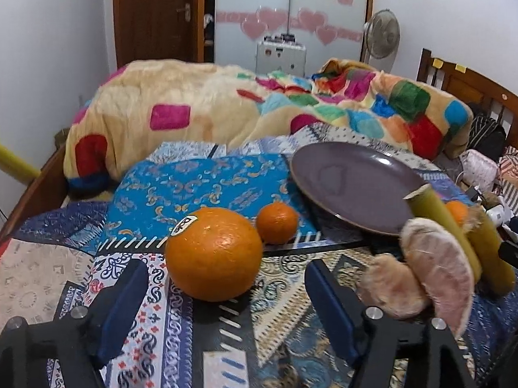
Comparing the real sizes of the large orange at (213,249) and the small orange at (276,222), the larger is the large orange.
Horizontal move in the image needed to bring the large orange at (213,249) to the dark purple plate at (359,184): right.
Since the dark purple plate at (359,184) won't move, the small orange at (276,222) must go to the right in the image to meet it.
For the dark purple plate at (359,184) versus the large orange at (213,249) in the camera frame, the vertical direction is up.
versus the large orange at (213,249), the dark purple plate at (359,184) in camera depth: farther
